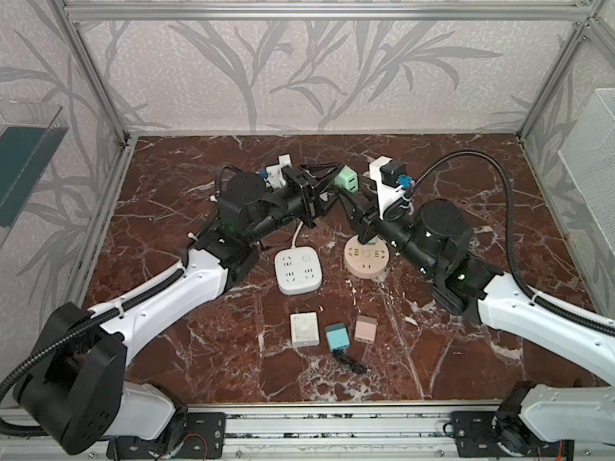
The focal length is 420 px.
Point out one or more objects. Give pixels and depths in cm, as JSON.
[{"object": "white square power strip", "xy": [298, 269], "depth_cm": 93.5}, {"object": "pink plug adapter", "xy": [366, 329], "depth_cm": 86.2}, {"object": "teal plug adapter black cord", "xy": [337, 334], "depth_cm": 85.2}, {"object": "white square plug adapter", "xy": [304, 328], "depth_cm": 85.3}]
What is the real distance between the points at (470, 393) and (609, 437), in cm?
30.6
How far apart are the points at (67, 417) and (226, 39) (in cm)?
85.5
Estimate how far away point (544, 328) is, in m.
0.51
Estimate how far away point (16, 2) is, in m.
0.83
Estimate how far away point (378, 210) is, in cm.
64.7
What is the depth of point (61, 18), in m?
0.96
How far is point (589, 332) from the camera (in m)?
0.47
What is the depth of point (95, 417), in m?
0.43
